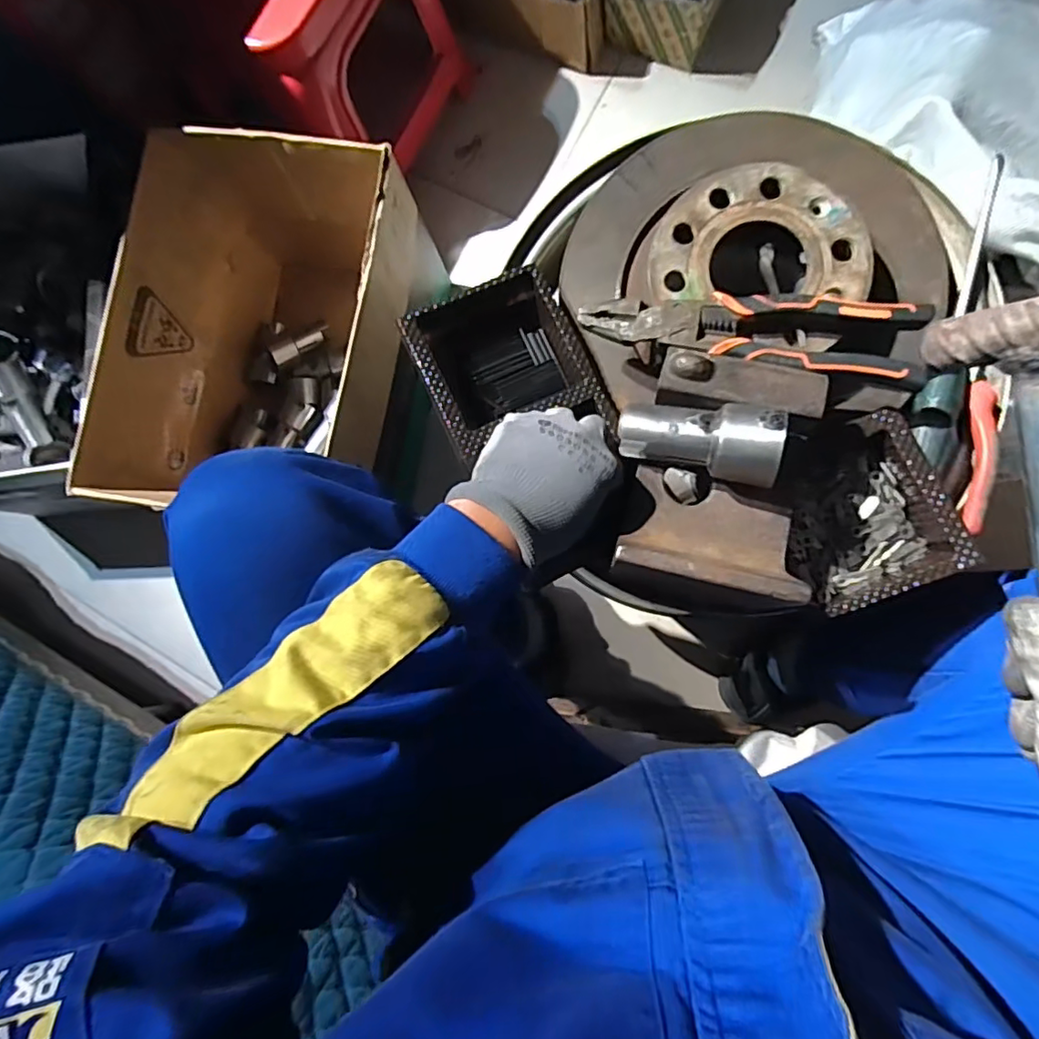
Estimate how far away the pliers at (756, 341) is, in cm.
38.5
